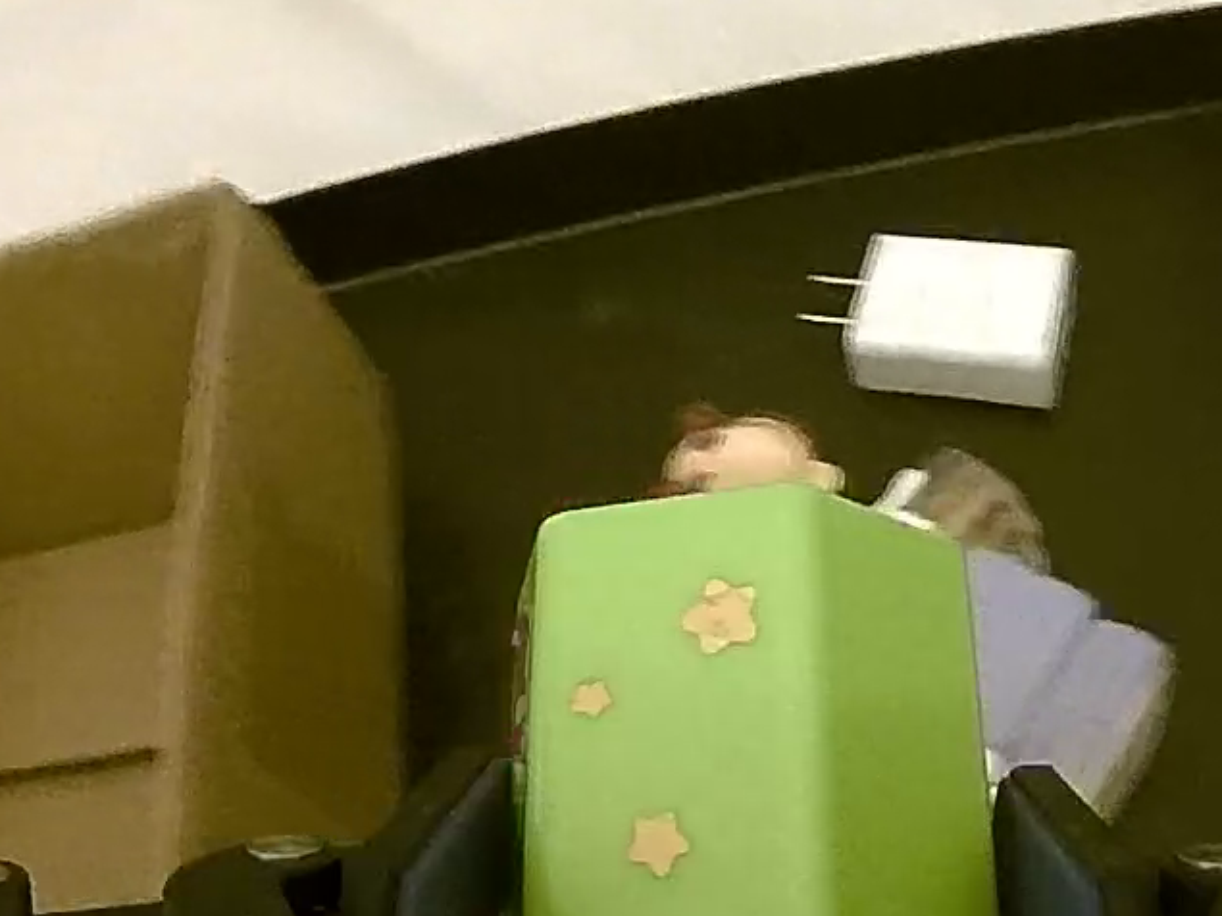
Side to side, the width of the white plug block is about 48 mm.
